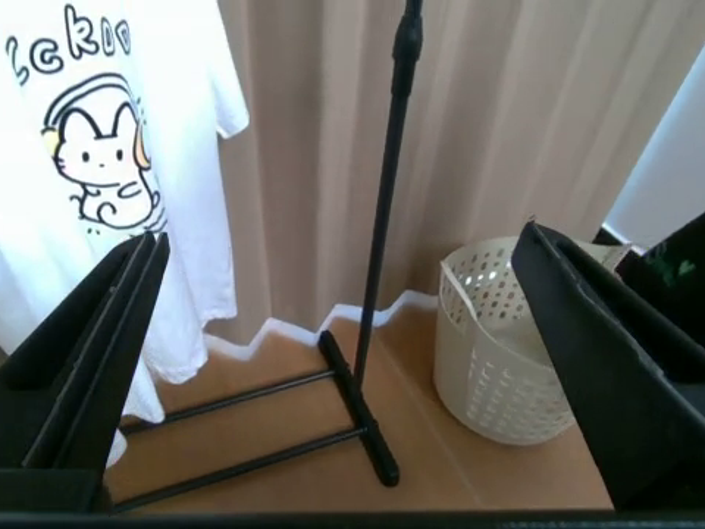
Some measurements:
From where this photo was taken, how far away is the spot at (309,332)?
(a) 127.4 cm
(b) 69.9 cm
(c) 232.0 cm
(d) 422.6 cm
a
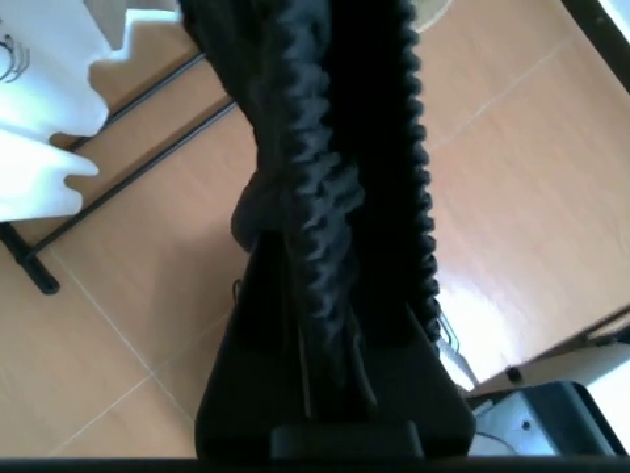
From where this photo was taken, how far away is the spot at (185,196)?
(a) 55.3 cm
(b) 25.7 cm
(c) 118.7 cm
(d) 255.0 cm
c
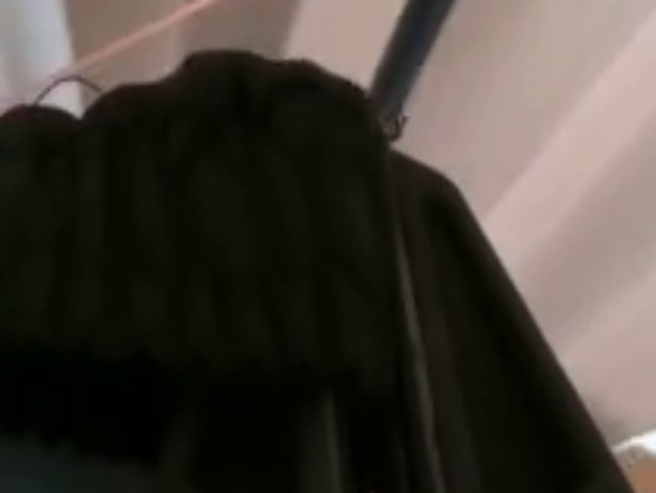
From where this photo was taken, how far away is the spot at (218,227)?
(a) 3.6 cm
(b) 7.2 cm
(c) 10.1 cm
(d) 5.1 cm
c
